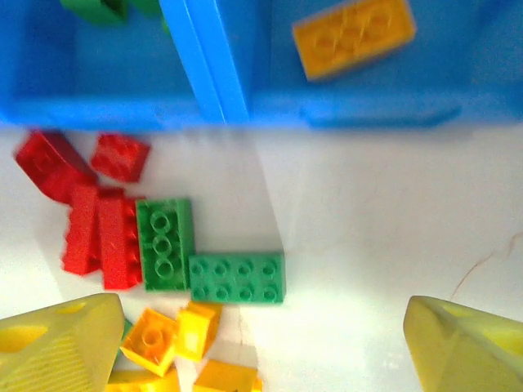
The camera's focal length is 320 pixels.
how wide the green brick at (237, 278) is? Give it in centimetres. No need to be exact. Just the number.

3

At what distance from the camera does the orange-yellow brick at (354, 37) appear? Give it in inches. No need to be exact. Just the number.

7

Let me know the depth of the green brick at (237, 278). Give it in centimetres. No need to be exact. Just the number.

21

